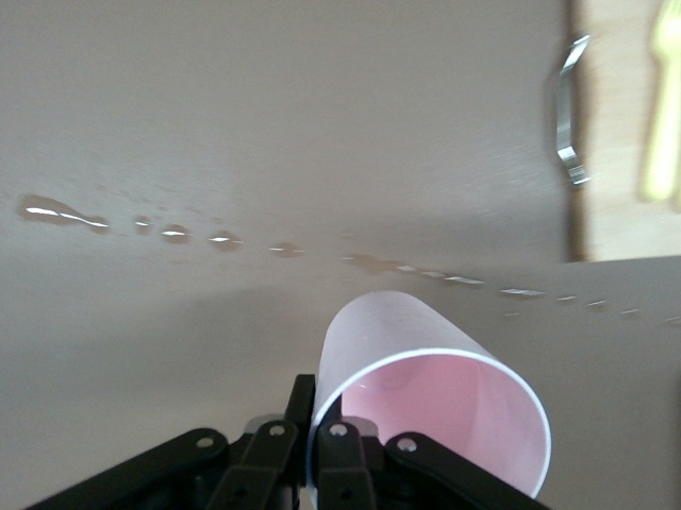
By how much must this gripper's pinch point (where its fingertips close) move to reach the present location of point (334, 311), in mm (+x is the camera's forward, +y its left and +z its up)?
(166, -3, 21)

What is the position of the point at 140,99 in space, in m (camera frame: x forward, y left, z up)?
(0.301, 0.149, 0.118)

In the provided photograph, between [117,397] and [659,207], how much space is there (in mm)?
456

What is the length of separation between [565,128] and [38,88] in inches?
15.66

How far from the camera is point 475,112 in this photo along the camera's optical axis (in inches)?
12.75

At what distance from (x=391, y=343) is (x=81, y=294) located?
0.278m

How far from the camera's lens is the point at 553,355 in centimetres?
35.1

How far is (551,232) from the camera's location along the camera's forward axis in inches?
13.36

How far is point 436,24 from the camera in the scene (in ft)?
1.032

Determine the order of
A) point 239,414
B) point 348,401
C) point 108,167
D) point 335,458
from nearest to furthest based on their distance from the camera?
point 335,458, point 348,401, point 108,167, point 239,414

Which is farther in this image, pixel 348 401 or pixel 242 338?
pixel 242 338

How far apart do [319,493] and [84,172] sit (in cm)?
30.7

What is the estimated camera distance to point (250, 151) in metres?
0.312

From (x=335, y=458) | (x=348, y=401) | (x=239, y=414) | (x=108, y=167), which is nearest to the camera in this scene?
(x=335, y=458)

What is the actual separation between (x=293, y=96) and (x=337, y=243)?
0.117 meters

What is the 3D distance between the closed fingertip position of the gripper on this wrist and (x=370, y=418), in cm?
4.9

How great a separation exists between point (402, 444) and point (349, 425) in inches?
0.75

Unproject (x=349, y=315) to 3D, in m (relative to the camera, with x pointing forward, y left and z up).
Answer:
(0.197, -0.003, -0.026)

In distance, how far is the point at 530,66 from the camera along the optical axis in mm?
324

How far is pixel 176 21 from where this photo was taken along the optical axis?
0.978 feet

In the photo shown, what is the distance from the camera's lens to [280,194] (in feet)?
1.040

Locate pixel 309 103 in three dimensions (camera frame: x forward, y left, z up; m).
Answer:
(0.312, 0.026, 0.119)

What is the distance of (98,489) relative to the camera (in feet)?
0.309

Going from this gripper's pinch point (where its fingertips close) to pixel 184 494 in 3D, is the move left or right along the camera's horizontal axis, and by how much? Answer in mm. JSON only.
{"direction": "left", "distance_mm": 30}

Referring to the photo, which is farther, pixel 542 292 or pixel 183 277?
pixel 542 292

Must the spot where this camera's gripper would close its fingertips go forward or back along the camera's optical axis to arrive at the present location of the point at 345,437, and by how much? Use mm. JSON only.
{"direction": "back", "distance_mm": 47}

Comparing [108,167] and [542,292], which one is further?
[542,292]
